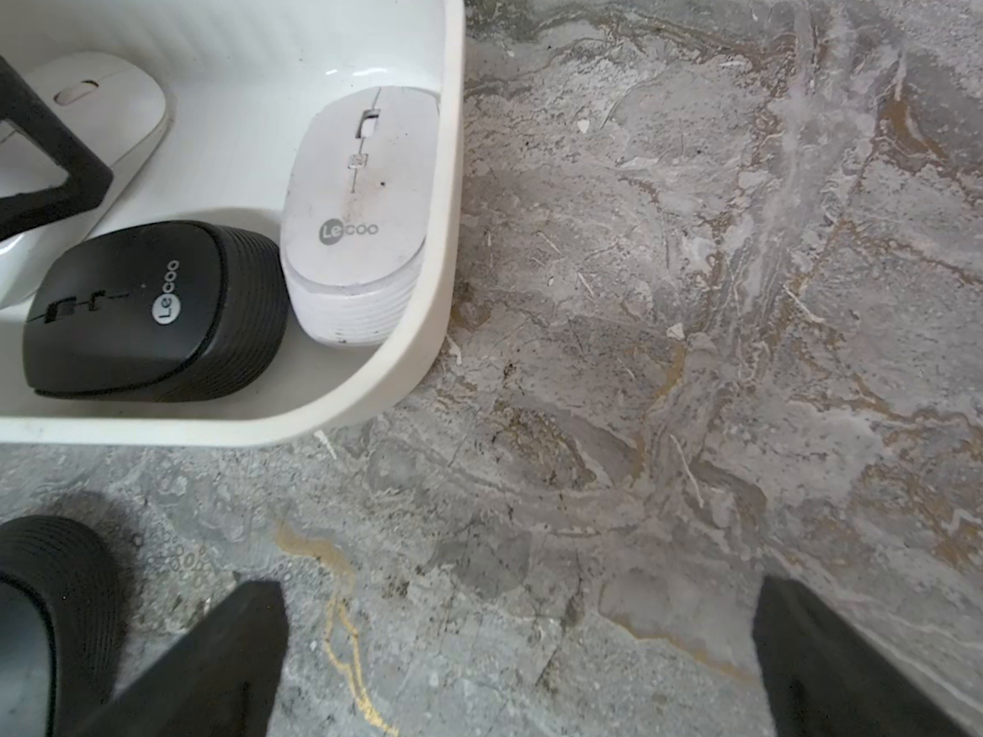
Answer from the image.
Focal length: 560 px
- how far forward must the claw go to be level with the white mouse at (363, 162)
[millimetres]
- 135 mm
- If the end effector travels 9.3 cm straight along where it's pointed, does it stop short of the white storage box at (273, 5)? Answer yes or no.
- yes
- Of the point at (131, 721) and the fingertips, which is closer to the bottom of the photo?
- the point at (131, 721)
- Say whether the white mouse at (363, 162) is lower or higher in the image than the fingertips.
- higher
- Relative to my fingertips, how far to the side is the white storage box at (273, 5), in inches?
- 4 in left
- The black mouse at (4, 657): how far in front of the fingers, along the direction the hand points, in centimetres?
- 4 cm
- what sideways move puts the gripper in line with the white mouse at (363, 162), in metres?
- 0.06 m left
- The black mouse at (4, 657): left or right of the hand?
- left
